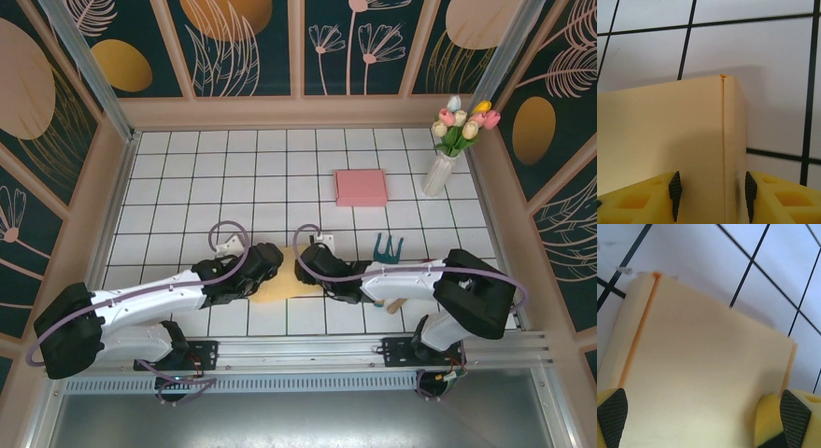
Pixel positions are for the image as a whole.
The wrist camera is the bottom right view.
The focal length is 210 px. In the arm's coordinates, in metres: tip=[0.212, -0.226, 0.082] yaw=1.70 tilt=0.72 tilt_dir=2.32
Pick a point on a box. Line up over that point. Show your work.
Box: pixel (701, 364)
Going straight down, the gripper lands at: (662, 374)
Gap right in the picture ≈ 0.029 m
Gap up in the picture ≈ 0.002 m
Picture right, in the arm's axes = (cos(yaw), sin(yaw)) = (cos(1.70), sin(1.70)) = (-0.129, 0.992)
Picture up, in the arm's axes = (-sin(yaw), cos(yaw)) = (-0.992, -0.129)
Move = gap right × picture right + gap up × picture up = 0.029 × (-0.129, 0.992) + 0.002 × (-0.992, -0.129) = (-0.006, 0.029) m
New position = tip + move = (0.212, -0.226) + (-0.006, 0.029) = (0.206, -0.197) m
Length of the move = √((-0.006)² + 0.029²) = 0.030 m
Lined up to begin with (within 0.02 m)? 0.030 ≥ 0.02, so no
